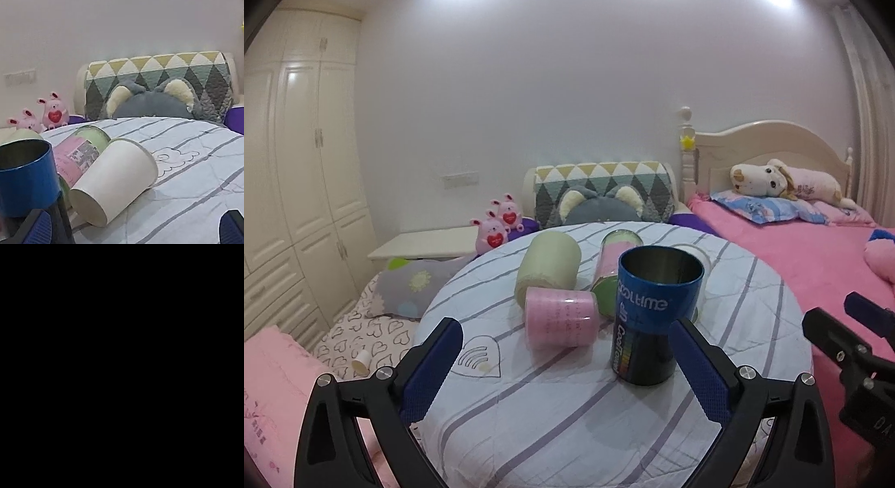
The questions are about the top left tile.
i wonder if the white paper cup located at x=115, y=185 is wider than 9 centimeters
no
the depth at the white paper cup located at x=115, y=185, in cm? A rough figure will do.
roughly 27 centimeters
